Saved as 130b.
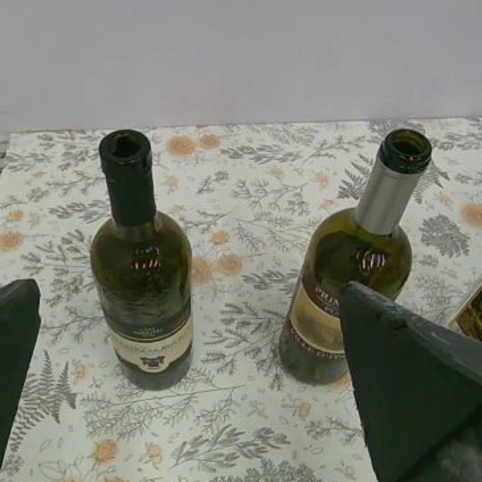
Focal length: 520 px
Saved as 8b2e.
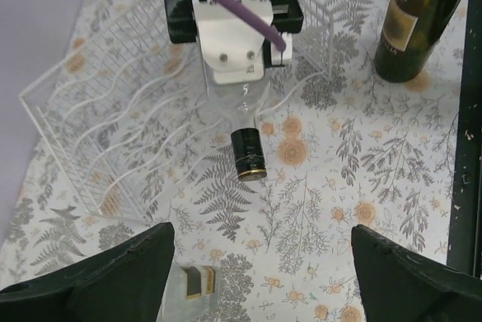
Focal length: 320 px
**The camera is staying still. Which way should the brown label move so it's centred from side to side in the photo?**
left

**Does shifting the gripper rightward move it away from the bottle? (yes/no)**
no

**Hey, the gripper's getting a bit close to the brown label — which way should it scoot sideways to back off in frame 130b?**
left

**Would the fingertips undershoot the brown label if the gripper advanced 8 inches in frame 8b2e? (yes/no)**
yes

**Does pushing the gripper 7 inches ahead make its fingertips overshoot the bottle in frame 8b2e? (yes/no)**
no

